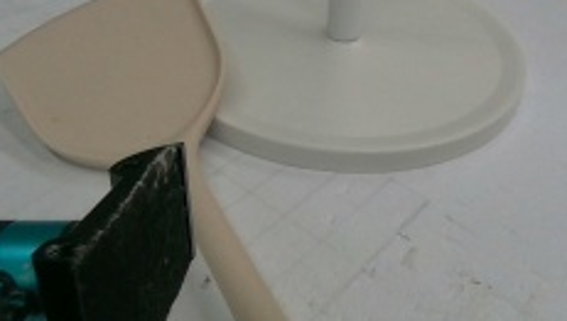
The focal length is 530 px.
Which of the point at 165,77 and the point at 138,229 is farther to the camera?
the point at 165,77

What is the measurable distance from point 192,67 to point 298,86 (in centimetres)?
5.1

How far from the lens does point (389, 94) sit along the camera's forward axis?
0.259m

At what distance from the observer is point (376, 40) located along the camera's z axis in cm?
30.0

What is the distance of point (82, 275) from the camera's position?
6.6cm

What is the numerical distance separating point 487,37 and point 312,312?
208 mm

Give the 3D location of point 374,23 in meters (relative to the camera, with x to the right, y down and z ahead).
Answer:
(0.055, -0.083, 0.317)

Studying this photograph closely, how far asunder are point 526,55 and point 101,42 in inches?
9.45

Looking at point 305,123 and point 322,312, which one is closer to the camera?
point 322,312

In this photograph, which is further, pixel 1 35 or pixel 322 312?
pixel 1 35

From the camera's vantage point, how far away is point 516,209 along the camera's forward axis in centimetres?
21.6

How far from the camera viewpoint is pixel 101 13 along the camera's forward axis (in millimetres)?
263

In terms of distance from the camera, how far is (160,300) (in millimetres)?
87

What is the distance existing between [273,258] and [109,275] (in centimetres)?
12.9

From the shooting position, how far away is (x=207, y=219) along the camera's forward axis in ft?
0.684

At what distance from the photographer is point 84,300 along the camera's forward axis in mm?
66

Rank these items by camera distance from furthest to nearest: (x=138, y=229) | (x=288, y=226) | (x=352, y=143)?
(x=352, y=143)
(x=288, y=226)
(x=138, y=229)

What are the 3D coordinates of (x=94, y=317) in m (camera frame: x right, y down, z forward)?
(-0.023, 0.019, 0.068)

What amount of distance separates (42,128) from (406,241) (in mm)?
162

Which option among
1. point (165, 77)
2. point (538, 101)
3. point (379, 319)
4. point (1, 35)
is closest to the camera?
point (379, 319)

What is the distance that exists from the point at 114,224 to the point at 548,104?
26.1 centimetres

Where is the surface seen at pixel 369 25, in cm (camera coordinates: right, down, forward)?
(5.1, -8.0, 31.3)

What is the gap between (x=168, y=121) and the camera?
0.245 m
